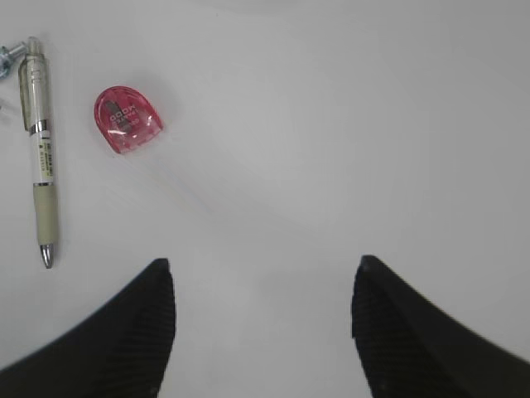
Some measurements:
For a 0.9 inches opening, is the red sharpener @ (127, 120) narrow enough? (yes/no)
no
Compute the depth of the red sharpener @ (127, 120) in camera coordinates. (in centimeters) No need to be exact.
27 centimeters
